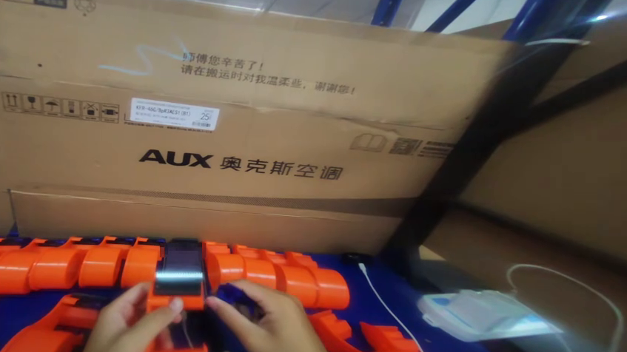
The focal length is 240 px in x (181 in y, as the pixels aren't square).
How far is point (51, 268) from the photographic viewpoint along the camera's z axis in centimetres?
22.9

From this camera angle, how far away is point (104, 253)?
0.918 feet

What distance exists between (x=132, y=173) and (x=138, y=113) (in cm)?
14.5

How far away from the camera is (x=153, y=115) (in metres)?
0.313

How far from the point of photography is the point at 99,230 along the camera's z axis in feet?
1.231

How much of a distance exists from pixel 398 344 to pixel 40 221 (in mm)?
632

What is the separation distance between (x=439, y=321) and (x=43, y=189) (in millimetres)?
741

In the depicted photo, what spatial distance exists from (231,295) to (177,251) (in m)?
0.235

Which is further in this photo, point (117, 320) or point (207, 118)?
point (207, 118)

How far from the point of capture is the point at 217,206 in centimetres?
47.1

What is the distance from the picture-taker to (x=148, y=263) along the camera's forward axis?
31.1 cm

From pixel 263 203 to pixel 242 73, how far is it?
331 millimetres

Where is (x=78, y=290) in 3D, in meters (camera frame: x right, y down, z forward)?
(-0.325, 0.235, 0.255)

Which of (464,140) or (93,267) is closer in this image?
(93,267)

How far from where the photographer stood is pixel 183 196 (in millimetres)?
418

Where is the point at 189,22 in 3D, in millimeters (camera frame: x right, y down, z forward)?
(-164, -301, 297)

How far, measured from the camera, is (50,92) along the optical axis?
218 millimetres

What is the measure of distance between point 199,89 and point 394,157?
0.402 m

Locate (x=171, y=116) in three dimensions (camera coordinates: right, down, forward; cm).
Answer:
(-21.2, -12.7, 32.9)

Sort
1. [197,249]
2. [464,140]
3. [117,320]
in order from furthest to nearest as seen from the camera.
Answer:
1. [464,140]
2. [197,249]
3. [117,320]

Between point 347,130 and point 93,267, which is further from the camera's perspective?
point 347,130

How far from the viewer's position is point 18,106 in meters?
0.202

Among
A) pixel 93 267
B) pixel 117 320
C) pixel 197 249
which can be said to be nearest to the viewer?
pixel 117 320
